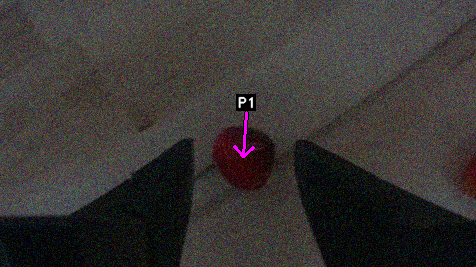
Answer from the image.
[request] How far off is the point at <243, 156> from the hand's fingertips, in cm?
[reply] 0.4 centimeters
